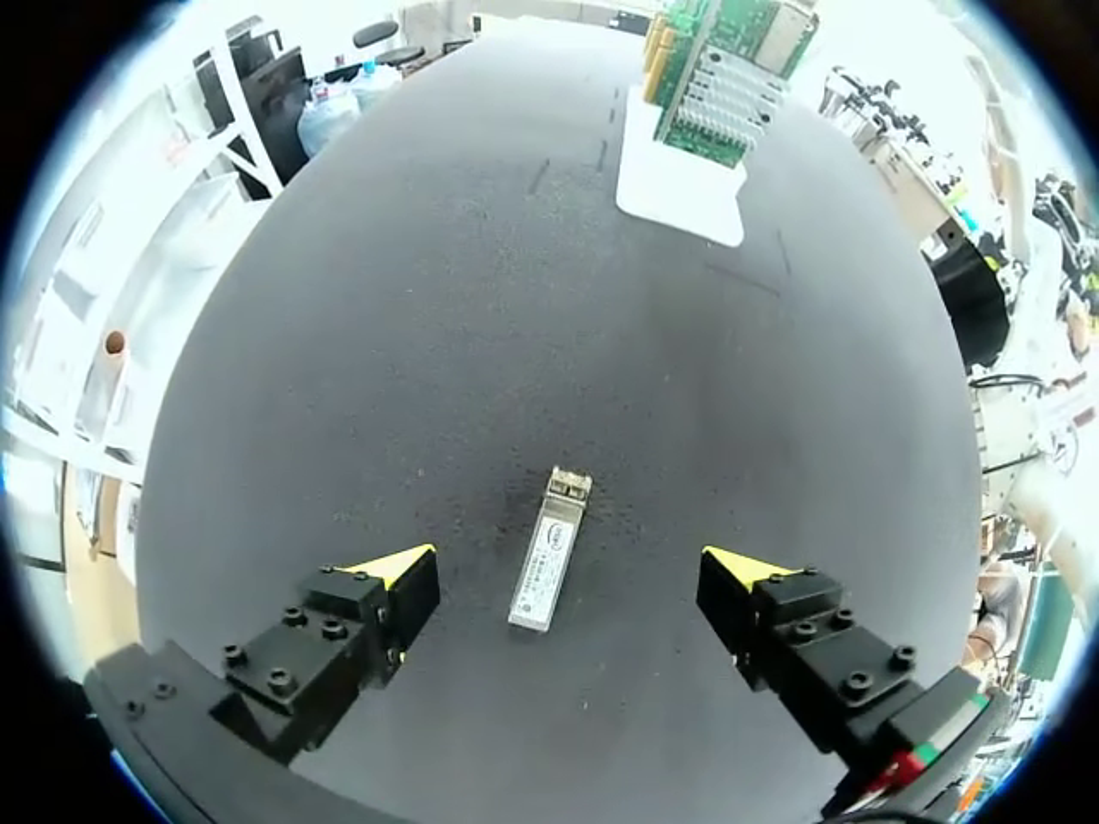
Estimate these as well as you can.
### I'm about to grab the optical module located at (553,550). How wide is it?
Something like 14 millimeters.

